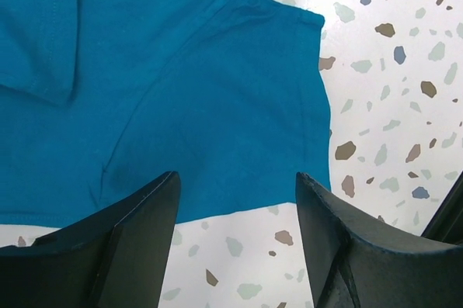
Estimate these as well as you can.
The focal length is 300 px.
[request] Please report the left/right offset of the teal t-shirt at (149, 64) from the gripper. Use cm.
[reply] Left 6.5 centimetres.
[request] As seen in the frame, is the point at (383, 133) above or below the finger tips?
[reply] Above.
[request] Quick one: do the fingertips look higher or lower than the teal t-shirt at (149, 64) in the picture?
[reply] Lower.
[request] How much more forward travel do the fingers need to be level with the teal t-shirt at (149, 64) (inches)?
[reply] About 3.8 inches.
